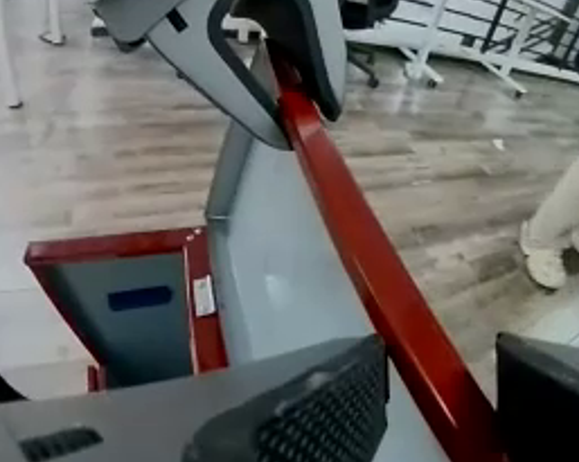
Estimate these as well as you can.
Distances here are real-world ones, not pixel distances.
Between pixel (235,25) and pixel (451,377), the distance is 2.43 m.
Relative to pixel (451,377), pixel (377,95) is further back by 1.68 m.
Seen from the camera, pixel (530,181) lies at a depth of 1.37 m.
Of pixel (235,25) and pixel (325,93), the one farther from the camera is pixel (235,25).
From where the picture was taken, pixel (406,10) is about 2.28 m away.
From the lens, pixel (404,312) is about 0.11 m away.
